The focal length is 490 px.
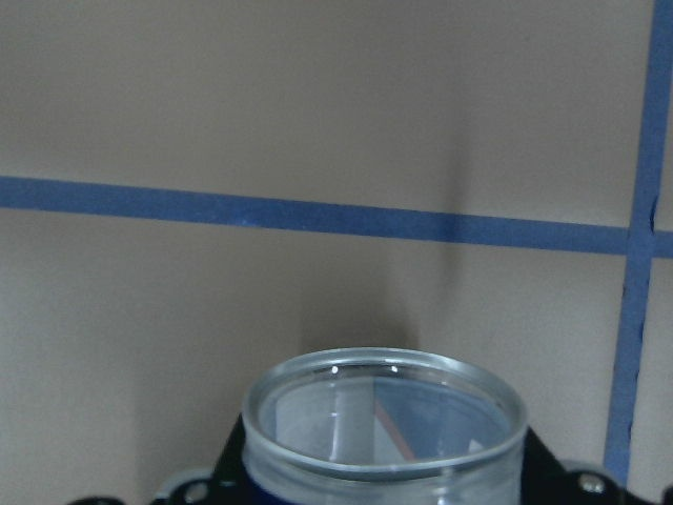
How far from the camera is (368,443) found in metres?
0.162

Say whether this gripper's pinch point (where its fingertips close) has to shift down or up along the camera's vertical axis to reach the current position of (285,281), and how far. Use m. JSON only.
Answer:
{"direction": "up", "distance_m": 0.048}

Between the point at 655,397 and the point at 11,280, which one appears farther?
the point at 655,397

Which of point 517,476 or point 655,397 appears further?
point 655,397

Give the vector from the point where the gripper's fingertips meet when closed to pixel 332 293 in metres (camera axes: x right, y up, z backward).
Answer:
(-0.014, 0.044, -0.007)

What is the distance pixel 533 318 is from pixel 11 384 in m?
0.179

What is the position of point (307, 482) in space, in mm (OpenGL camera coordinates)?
(-7, -53, -113)

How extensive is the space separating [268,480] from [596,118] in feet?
0.510

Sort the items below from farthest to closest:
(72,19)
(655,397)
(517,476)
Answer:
(655,397), (72,19), (517,476)

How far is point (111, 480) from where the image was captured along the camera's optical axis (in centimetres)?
16.5

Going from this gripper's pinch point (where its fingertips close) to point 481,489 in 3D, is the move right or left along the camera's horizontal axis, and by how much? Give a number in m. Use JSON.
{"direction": "right", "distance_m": 0.024}

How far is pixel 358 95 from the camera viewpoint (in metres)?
0.161

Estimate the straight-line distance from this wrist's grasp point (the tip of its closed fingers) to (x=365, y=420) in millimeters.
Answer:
4

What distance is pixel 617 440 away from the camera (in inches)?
7.04

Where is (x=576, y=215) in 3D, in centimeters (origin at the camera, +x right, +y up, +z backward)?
(8.3, 1.3, -17.1)

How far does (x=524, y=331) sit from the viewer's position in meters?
0.174

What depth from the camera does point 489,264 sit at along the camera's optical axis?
0.563 ft

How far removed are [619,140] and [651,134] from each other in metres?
0.010

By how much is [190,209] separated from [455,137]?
0.092 metres

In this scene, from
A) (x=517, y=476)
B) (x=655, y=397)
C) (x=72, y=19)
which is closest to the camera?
(x=517, y=476)

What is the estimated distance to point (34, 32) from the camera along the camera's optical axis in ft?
0.494

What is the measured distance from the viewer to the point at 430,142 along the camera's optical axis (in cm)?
16.5

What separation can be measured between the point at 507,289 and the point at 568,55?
0.272ft

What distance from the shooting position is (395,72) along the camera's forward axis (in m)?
0.162

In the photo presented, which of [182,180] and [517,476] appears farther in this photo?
[182,180]

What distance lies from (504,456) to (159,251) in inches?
4.74

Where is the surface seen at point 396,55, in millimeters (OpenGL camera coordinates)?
(19, 65, -161)
